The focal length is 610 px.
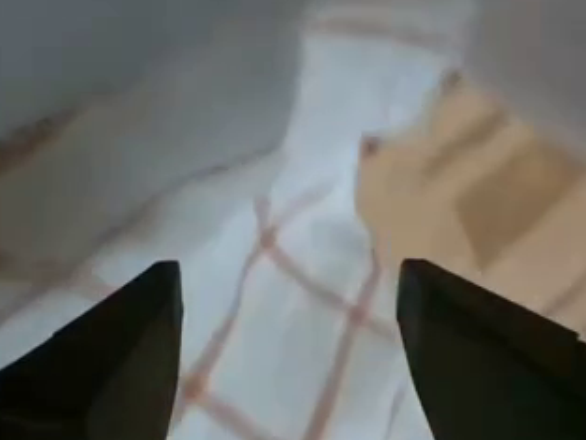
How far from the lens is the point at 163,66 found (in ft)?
0.796

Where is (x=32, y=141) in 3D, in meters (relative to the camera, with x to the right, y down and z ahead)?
(-0.096, -0.029, 0.212)

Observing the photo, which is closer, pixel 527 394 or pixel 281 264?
pixel 527 394

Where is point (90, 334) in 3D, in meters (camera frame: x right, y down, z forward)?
(-0.025, 0.014, 0.073)

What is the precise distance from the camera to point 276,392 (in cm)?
25.5

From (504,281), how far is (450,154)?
0.259 ft

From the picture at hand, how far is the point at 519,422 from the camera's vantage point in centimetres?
7.1

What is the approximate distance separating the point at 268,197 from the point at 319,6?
0.330 feet

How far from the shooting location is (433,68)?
0.332 meters

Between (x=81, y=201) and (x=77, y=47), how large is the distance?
0.060m

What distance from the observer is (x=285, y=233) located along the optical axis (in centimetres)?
26.4

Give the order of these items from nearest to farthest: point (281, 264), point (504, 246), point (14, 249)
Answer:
point (14, 249)
point (281, 264)
point (504, 246)

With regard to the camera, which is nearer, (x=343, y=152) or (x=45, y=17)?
(x=45, y=17)

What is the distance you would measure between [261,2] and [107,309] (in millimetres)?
222

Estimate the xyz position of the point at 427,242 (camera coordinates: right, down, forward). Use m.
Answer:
(0.068, 0.011, 0.327)

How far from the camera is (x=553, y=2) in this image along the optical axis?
1.277 ft

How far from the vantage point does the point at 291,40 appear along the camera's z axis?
27.9 cm

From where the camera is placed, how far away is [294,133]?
0.898 ft

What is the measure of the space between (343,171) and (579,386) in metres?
0.228

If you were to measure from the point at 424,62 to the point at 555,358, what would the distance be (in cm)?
27.8

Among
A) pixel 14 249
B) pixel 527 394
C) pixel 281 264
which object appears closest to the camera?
pixel 527 394

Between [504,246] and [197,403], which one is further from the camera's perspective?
[504,246]

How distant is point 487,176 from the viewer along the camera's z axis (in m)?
0.356
